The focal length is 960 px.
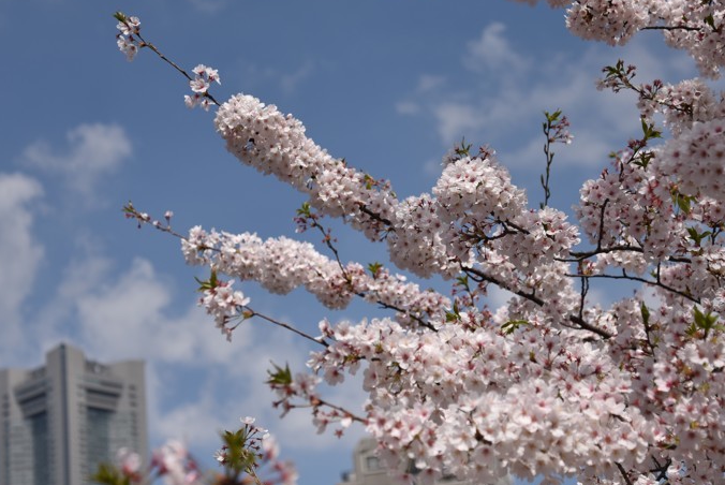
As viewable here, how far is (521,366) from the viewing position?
5701mm

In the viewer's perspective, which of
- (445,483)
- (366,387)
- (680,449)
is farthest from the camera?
(445,483)

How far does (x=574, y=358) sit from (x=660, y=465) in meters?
0.80

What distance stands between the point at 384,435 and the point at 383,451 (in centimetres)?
13

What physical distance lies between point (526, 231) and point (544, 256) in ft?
0.86

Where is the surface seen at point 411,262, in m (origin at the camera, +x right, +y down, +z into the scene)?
(0.41, 0.17, 8.07)

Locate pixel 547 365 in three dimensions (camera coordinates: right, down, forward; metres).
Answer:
(1.09, 0.73, 5.62)

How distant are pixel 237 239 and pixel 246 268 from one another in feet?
0.96

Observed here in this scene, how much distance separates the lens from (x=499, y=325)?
732cm

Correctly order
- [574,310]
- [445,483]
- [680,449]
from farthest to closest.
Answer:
[445,483]
[574,310]
[680,449]

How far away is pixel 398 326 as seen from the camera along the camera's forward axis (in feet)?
20.2

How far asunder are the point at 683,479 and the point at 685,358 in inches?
31.4

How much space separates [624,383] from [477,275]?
3086 millimetres

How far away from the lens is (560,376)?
17.3 feet

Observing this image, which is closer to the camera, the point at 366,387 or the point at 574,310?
the point at 366,387

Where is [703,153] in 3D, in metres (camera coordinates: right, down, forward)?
(1.93, -0.50, 5.43)

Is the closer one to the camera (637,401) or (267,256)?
(637,401)

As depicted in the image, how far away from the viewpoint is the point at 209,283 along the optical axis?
712 cm

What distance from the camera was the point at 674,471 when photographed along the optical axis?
5.63 metres

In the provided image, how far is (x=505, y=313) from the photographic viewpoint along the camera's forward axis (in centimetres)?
804

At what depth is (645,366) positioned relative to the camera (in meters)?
5.04

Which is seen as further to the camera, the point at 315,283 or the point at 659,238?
the point at 315,283

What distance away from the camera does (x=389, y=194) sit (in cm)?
848
